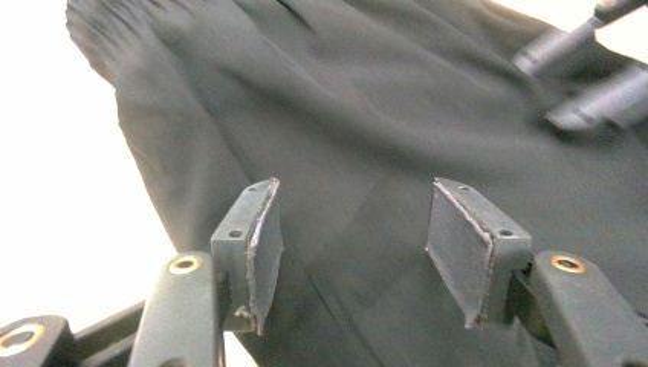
1. Can you tell how far the surface at (x=524, y=243) is from the camera?
(a) 4.0 centimeters (b) 6.9 centimeters
(b)
2. Say the depth of the surface at (x=340, y=265).
(a) 23.4 centimeters (b) 11.0 centimeters (c) 5.2 centimeters (d) 2.4 centimeters
(b)
3. Of the surface at (x=624, y=92) and the surface at (x=531, y=110), which one is farther from the camera?
(a) the surface at (x=531, y=110) (b) the surface at (x=624, y=92)
(a)
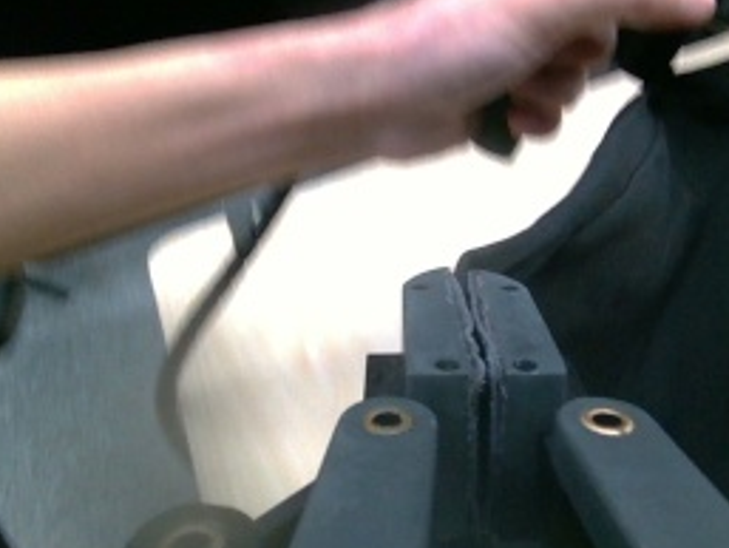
4. Can you tell how far the surface at (x=276, y=49) is from the camera?
(a) 33.6 centimeters (b) 21.1 centimeters (c) 53.4 centimeters (d) 85.0 centimeters
(b)
5. Say the depth of the surface at (x=259, y=461).
(a) 31.0 centimeters (b) 16.6 centimeters
(a)
6. Of the surface at (x=693, y=1) and the surface at (x=424, y=242), which one is farther from the camera?
(a) the surface at (x=693, y=1) (b) the surface at (x=424, y=242)
(b)
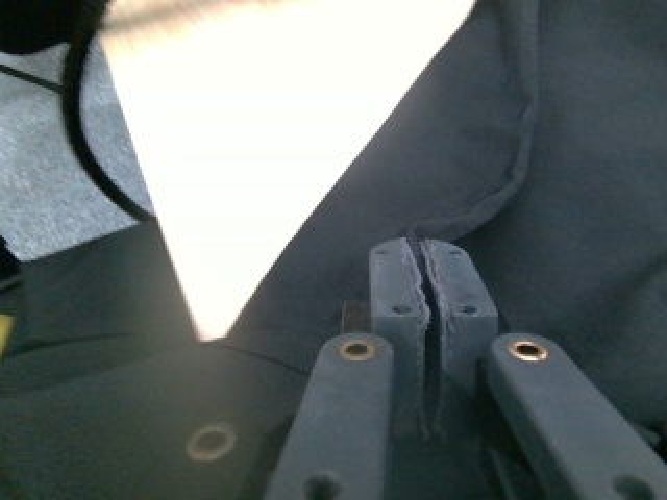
7. Can you tell how far the surface at (x=330, y=286) is from the camera?
(a) 14.4 centimeters (b) 6.6 centimeters (c) 3.0 centimeters (d) 1.4 centimeters
(a)
8. Say the depth of the surface at (x=330, y=228).
(a) 15.7 centimeters (b) 10.8 centimeters (c) 7.4 centimeters (d) 23.0 centimeters
(a)
9. Of the surface at (x=528, y=357) and the surface at (x=299, y=51), which one is farther from the camera?
(a) the surface at (x=299, y=51) (b) the surface at (x=528, y=357)
(a)
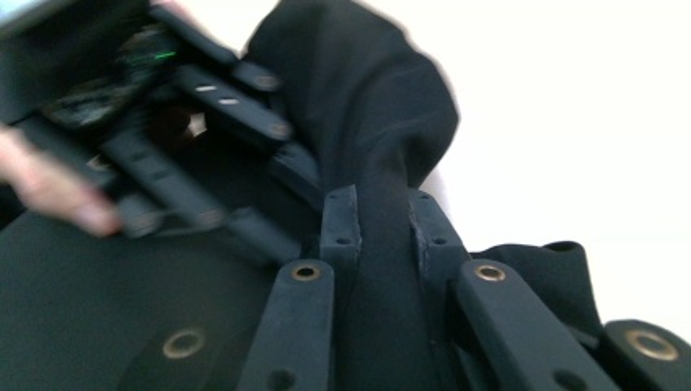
10. Can you tell how far the surface at (x=39, y=351) is from the camera?
(a) 37.8 centimeters (b) 8.1 centimeters (c) 13.5 centimeters (d) 22.6 centimeters
(c)
11. Say the depth of the surface at (x=483, y=108).
(a) 30.4 centimeters (b) 19.4 centimeters
(b)
12. Of the surface at (x=455, y=65) and the surface at (x=468, y=307), which one is farther from the camera?
(a) the surface at (x=455, y=65) (b) the surface at (x=468, y=307)
(a)
